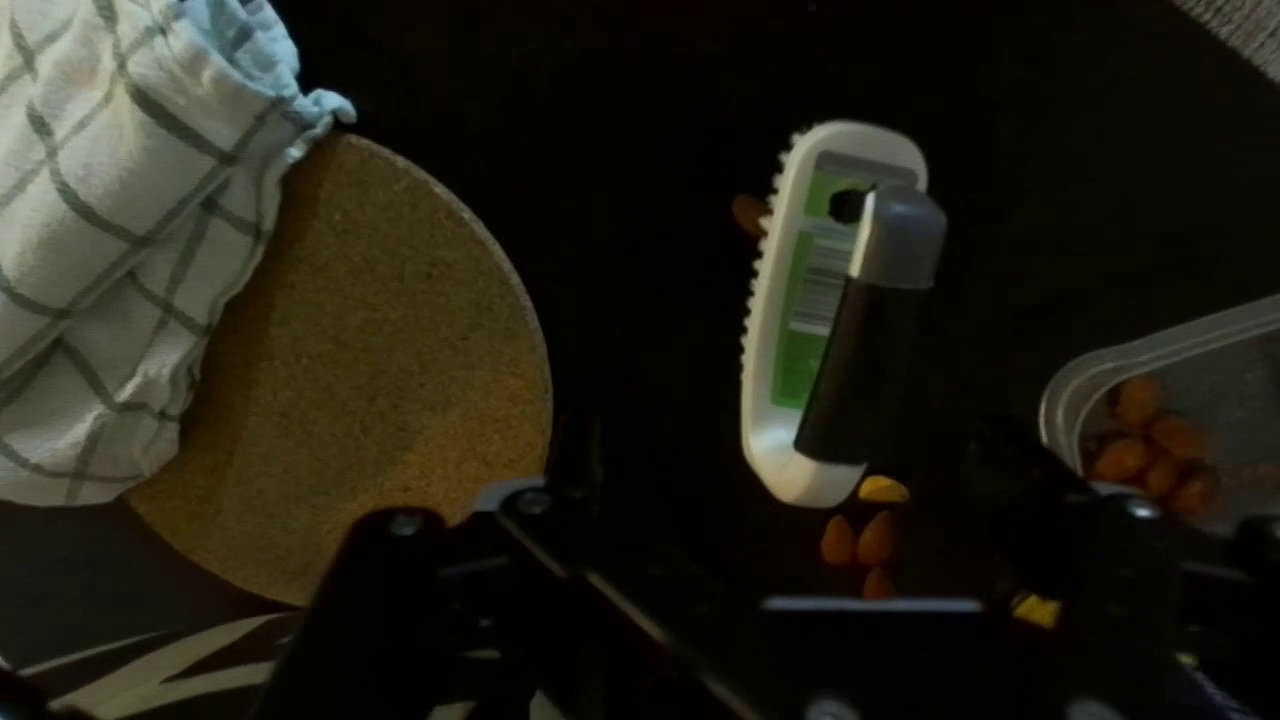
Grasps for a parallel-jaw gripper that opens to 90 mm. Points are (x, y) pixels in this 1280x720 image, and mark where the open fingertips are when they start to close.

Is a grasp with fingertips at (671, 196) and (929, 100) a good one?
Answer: No

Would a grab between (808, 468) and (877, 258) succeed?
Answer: No

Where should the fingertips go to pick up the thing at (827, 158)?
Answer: [[727, 370], [979, 297]]

